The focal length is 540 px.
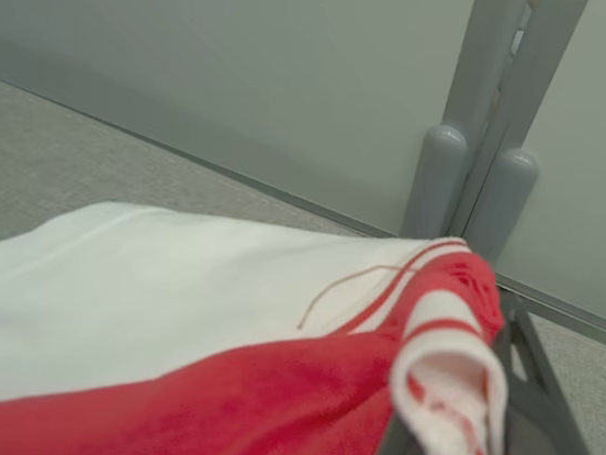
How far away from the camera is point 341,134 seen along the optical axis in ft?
1.663

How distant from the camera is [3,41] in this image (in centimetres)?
62.5

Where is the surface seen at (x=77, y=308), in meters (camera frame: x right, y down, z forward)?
(-0.073, 0.028, 0.205)

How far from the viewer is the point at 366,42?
17.39 inches

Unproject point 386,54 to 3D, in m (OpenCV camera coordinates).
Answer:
(0.066, -0.137, 0.437)

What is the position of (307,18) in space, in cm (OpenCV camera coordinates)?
(0.6, -16.5, 45.4)

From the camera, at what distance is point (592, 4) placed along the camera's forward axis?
1.098ft

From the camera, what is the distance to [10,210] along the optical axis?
23.1 cm

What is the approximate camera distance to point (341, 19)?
1.442 feet

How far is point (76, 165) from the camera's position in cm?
26.1

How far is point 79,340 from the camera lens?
0.645ft

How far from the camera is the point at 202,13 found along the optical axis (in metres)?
0.498
